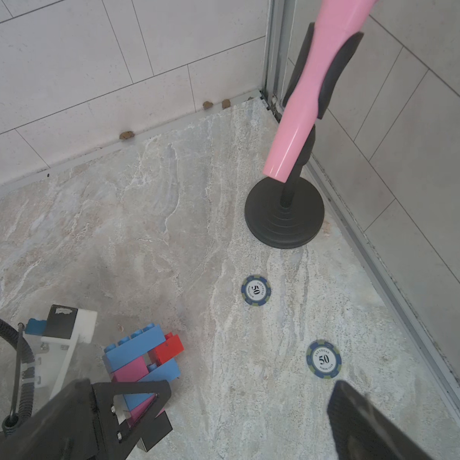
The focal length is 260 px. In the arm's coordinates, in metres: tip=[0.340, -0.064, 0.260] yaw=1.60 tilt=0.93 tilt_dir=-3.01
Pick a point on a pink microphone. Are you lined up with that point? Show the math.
Pink microphone: at (301, 111)
Going straight down, the gripper lands at: (235, 384)
Gap right in the picture ≈ 0.067 m
Gap up in the picture ≈ 0.181 m
Picture right, in the arm's axes = (cos(yaw), sin(yaw)) = (cos(1.60), sin(1.60)) = (-0.029, 1.000)
Picture up, in the arm's axes = (-sin(yaw), cos(yaw)) = (-1.000, -0.029)
Move = gap right × picture right + gap up × picture up = 0.067 × (-0.029, 1.000) + 0.181 × (-1.000, -0.029) = (-0.183, 0.062) m
Goal = tip + move = (0.340, -0.064) + (-0.183, 0.062) = (0.157, -0.002) m
Distance to move = √((-0.183)² + 0.062²) = 0.193 m
Lined up (within 0.02 m)? 0.193 ≥ 0.02, so no
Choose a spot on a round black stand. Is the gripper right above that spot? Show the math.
Round black stand: at (283, 222)
Going straight down, the gripper lands at: (235, 384)
Gap right in the picture ≈ 0.077 m
Gap up in the picture ≈ 0.193 m
Picture right, in the arm's axes = (cos(yaw), sin(yaw)) = (cos(1.60), sin(1.60)) = (-0.029, 1.000)
Picture up, in the arm's axes = (-sin(yaw), cos(yaw)) = (-1.000, -0.029)
Move = gap right × picture right + gap up × picture up = 0.077 × (-0.029, 1.000) + 0.193 × (-1.000, -0.029) = (-0.195, 0.071) m
Goal = tip + move = (0.340, -0.064) + (-0.195, 0.071) = (0.145, 0.007) m
Distance to move = √((-0.195)² + 0.071²) = 0.208 m
Lined up (within 0.02 m)? 0.208 ≥ 0.02, so no
